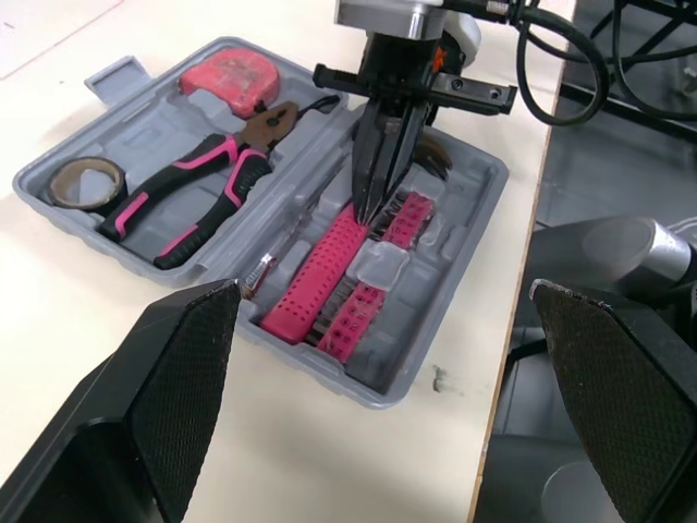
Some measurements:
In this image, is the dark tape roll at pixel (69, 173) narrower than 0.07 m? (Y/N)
Y
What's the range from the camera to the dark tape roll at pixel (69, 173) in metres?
0.256 m
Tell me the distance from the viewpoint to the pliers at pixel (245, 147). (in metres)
0.286 m
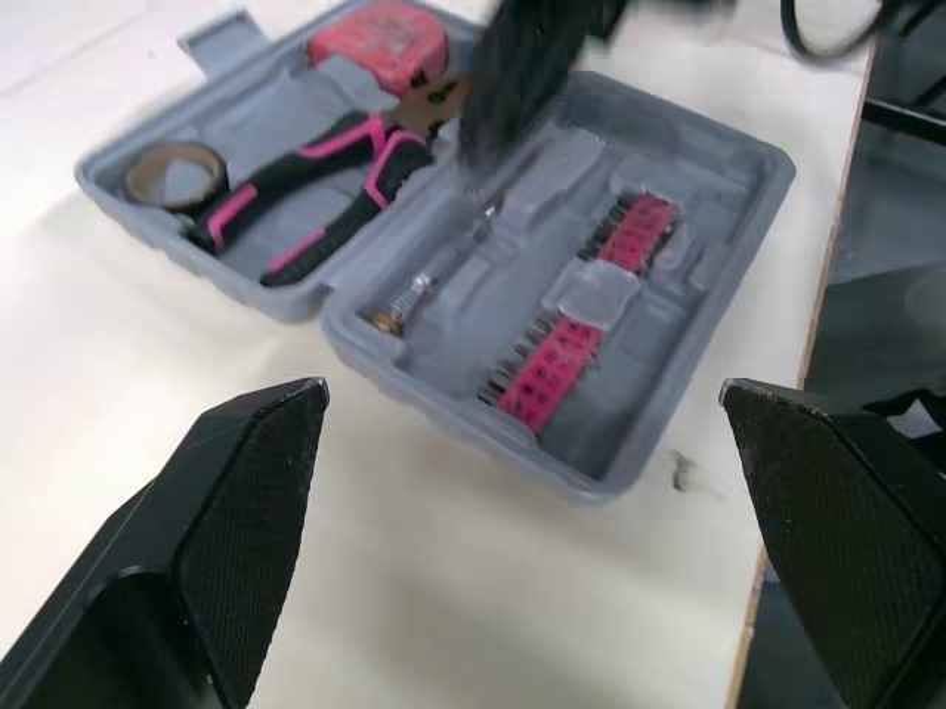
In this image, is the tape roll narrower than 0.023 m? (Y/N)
N
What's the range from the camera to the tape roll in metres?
0.247 m
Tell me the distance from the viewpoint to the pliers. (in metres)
0.258 m
